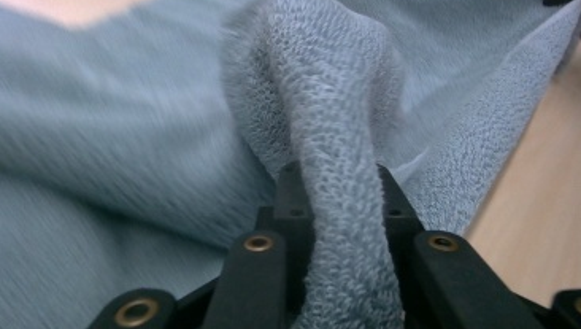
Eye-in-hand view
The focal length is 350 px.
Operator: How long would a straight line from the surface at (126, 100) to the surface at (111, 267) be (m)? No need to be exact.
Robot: Roughly 0.10 metres in a straight line.
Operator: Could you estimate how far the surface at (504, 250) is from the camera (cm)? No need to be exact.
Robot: Roughly 18 centimetres.
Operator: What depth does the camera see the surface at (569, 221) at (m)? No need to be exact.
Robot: The depth is 0.21 metres.
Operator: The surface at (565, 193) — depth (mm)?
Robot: Estimated at 226 millimetres.
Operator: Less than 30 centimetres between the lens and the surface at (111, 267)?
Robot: yep
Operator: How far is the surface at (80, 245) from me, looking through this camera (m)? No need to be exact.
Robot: Looks like 0.13 metres.
